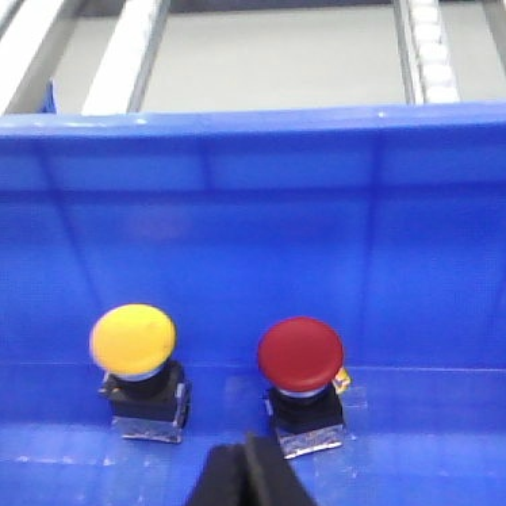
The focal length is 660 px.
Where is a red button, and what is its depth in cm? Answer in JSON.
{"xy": [301, 355], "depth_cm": 29.7}
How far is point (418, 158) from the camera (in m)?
0.269
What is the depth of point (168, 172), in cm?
28.2
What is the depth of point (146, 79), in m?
0.679
